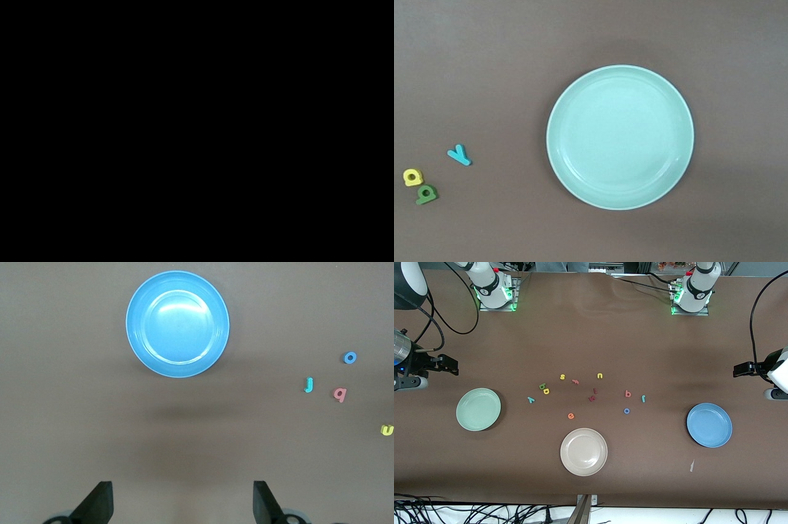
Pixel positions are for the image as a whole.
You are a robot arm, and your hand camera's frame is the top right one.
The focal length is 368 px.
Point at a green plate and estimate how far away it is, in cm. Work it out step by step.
Pixel: (619, 138)
Edges: (568, 189), (672, 85)
Apparent size = √((672 − 568)² + (189 − 85)²) = 147 px
Physical size ≈ 20.1 cm
Distance from the camera = focal length × physical size / apparent size = 368 × 20.1 / 147 = 50.3 cm
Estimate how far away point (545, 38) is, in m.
0.498
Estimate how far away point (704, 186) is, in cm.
53.0
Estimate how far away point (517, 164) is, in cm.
53.4
